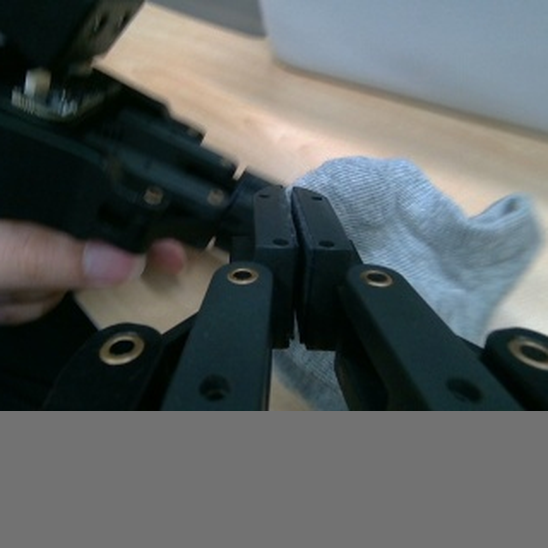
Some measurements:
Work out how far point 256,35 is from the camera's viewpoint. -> 302 millimeters.
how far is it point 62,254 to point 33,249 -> 8 millimeters.
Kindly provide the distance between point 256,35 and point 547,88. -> 208 millimeters.
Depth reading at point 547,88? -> 172 millimeters.
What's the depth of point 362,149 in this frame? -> 206 millimeters.
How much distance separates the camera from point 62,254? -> 116 millimeters.
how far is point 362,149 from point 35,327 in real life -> 188 millimeters.
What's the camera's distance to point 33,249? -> 112 millimeters.
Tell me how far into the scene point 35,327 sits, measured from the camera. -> 172 millimeters.
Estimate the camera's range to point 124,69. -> 300 millimeters.
